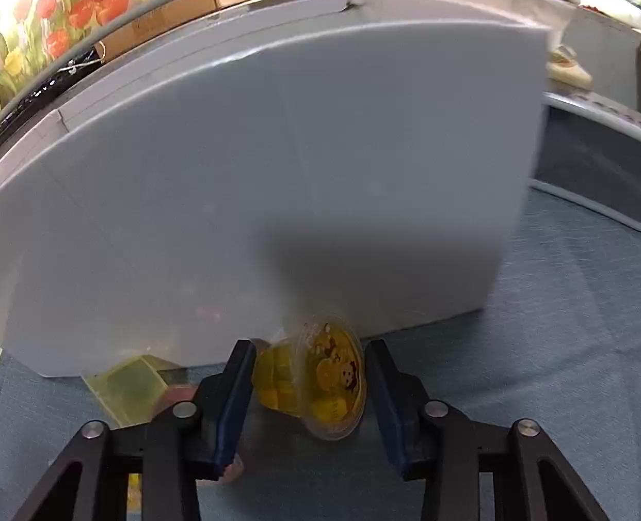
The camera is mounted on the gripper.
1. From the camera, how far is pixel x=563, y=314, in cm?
12.2
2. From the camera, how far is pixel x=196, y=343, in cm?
12.5
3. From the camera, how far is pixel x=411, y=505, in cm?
8.9
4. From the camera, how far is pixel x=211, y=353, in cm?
13.4
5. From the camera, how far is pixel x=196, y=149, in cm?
6.2
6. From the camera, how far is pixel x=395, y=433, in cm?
7.1
